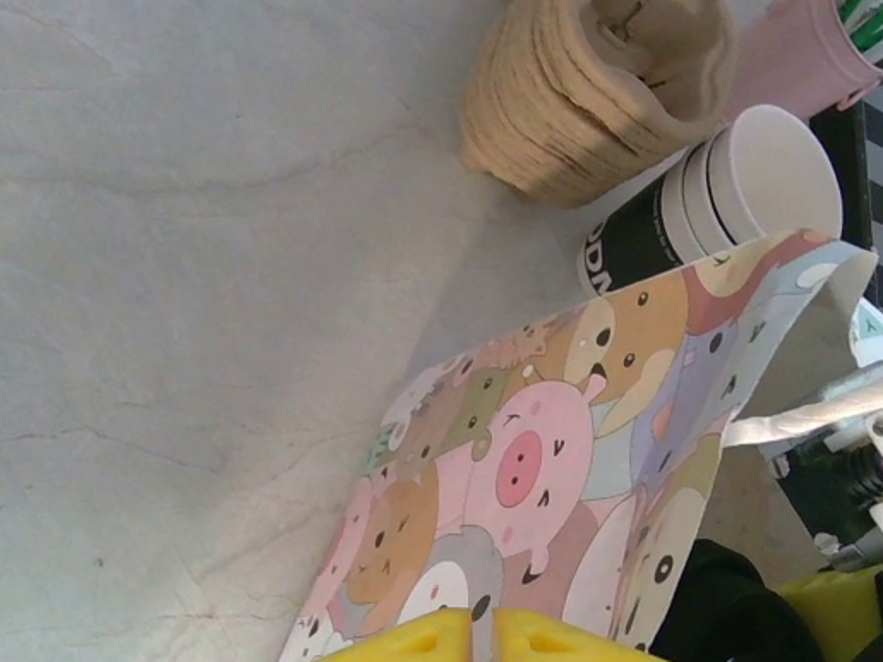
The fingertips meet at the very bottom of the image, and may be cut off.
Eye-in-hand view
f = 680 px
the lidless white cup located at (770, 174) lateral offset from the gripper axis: 16.0 centimeters to the right
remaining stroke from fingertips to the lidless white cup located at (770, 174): 31.1 centimeters
